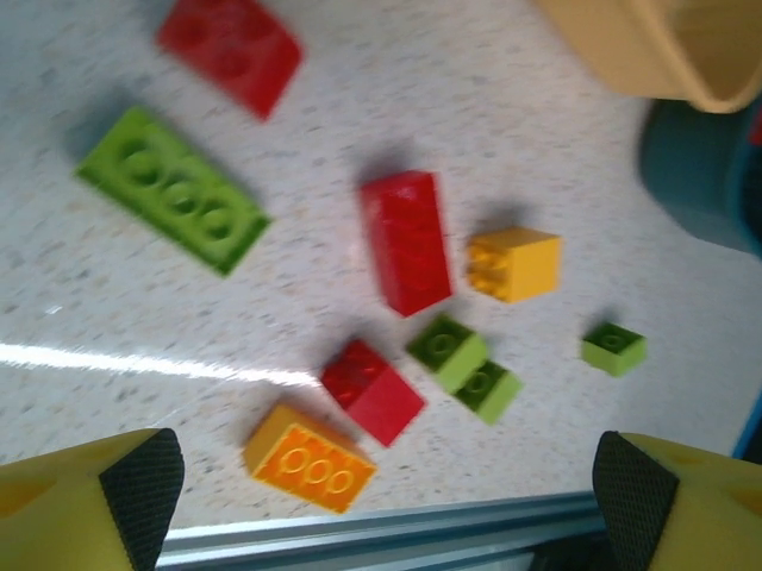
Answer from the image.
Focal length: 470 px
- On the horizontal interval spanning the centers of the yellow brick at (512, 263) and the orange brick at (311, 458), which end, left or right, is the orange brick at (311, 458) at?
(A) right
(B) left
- B
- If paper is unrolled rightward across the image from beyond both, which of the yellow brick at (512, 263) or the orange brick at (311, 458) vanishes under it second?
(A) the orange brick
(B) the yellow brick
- B
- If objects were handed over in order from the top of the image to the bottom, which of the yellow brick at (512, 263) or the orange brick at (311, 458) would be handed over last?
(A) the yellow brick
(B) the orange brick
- B
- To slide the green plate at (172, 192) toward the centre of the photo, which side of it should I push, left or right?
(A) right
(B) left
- B
